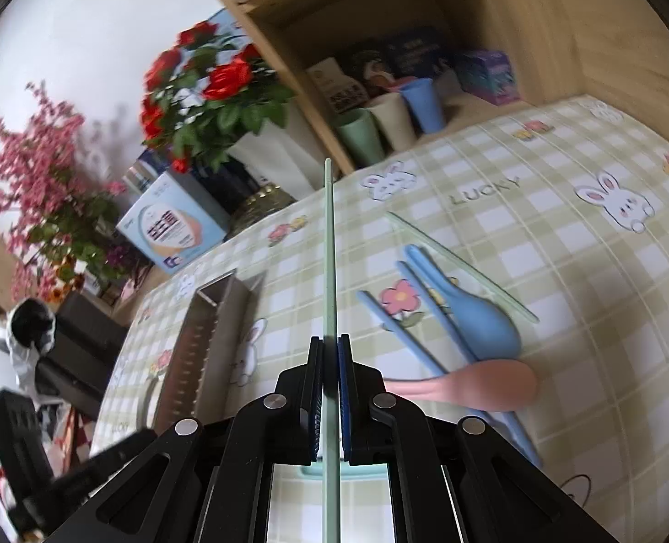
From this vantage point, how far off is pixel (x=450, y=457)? 6.0 cm.
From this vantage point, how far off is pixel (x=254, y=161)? 47.1 cm.
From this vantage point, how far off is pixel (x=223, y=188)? 71.3 cm.
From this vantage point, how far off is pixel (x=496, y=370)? 15.3 cm.
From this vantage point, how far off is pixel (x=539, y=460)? 11.0 cm.
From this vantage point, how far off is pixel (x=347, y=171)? 47.5 cm.
